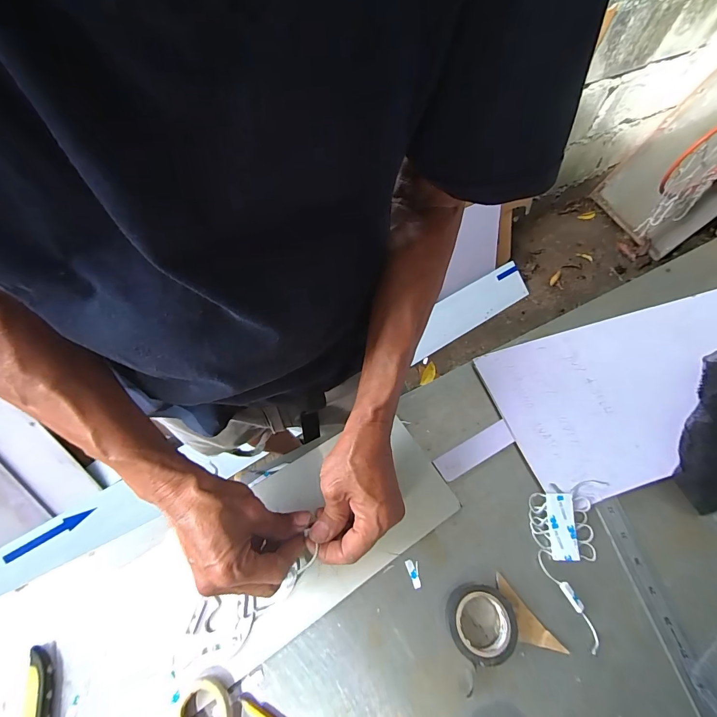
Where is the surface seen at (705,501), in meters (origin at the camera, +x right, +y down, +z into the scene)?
(0.377, 0.156, 0.405)

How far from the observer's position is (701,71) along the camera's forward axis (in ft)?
4.618

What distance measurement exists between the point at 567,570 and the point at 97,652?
0.443m

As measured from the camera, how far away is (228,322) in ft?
0.886

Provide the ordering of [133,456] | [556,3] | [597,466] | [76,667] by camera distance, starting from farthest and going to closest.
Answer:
1. [597,466]
2. [76,667]
3. [133,456]
4. [556,3]

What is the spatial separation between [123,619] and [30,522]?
0.906 metres

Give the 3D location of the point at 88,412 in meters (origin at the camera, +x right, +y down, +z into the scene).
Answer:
(-0.207, 0.041, 0.286)

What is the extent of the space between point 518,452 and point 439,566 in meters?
0.154

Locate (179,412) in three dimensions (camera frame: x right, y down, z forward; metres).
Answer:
(-0.203, 0.061, 0.422)

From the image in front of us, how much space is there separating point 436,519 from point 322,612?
14.1cm

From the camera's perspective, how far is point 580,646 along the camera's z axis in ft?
1.127

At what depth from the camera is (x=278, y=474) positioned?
16.05 inches

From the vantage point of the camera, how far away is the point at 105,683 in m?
0.318

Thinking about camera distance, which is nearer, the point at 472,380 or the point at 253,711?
the point at 253,711

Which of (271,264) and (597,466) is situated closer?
(271,264)

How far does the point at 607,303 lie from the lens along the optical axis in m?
0.527

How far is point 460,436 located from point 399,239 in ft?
0.776

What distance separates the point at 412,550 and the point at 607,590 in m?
0.192

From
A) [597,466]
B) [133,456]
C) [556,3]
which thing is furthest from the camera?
[597,466]

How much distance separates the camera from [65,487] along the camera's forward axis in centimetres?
99.6

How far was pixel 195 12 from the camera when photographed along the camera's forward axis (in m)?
0.142

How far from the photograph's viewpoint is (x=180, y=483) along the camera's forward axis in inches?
11.63
